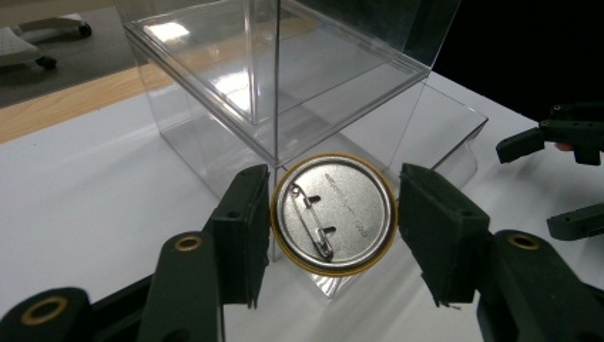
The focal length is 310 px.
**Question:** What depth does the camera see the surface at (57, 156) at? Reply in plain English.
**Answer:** The surface at (57, 156) sits 12 inches from the camera.

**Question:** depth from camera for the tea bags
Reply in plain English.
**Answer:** I can't spot any tea bags.

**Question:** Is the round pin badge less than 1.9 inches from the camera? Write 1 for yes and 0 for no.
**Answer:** 0

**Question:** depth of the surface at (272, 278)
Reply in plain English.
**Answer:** In this image, the depth of the surface at (272, 278) is roughly 9 inches.

